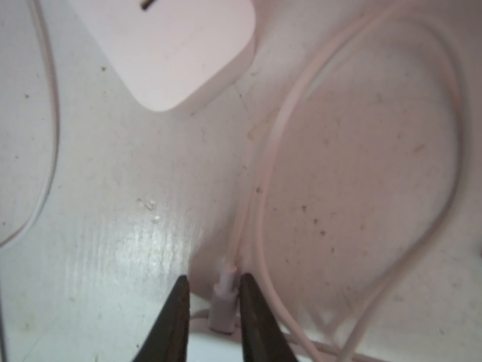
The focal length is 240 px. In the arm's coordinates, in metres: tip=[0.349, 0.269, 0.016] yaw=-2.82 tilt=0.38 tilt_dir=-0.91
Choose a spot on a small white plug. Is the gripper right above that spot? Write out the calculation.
Small white plug: at (223, 302)
Where the gripper would land: (218, 286)
Gap right in the image: about 0.002 m
Gap up in the image: about -0.006 m
Image right, in the arm's axes = (cos(yaw), sin(yaw)) = (cos(-2.82), sin(-2.82)) = (-0.949, -0.316)
Image up, in the arm's axes = (-sin(yaw), cos(yaw)) = (0.316, -0.949)
Move = gap right * image right + gap up * image up = 0.002 * (-0.949, -0.316) + (-0.006) * (0.316, -0.949) = (-0.004, 0.005) m
New position = tip + move = (0.349, 0.269) + (-0.004, 0.005) = (0.345, 0.274) m
Length of the move = sqrt((-0.004)^2 + 0.005^2) = 0.006 m
Lined up (within 0.02 m)? 0.006 < 0.02, so yes
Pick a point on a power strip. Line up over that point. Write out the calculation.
Power strip: at (176, 45)
Where the gripper would land: (218, 286)
Gap right in the image: about -0.011 m
Gap up in the image: about 0.082 m
Image right, in the arm's axes = (cos(yaw), sin(yaw)) = (cos(-2.82), sin(-2.82)) = (-0.949, -0.316)
Image up, in the arm's axes = (-sin(yaw), cos(yaw)) = (0.316, -0.949)
Move = gap right * image right + gap up * image up = -0.011 * (-0.949, -0.316) + 0.082 * (0.316, -0.949) = (0.036, -0.074) m
New position = tip + move = (0.349, 0.269) + (0.036, -0.074) = (0.385, 0.195) m
Length of the move = sqrt(0.036^2 + (-0.074)^2) = 0.082 m
Lined up before the move (within 0.02 m)? 0.082 >= 0.02, so no
